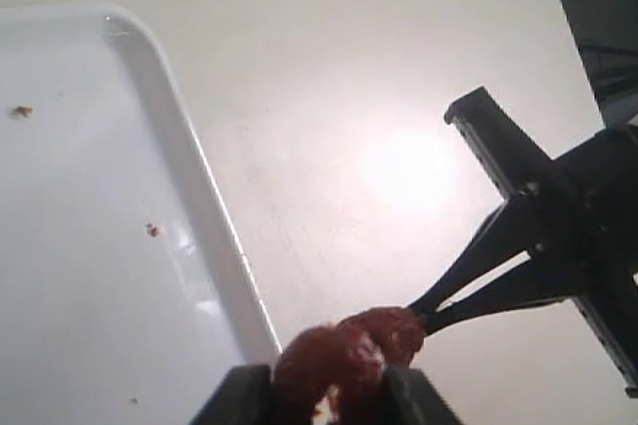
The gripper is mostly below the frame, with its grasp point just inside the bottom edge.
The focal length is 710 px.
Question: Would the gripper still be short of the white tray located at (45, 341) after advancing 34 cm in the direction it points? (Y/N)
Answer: N

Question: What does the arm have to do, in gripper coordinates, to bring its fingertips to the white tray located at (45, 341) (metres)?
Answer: Go 0.119 m left, 0.080 m down and 0.167 m forward.

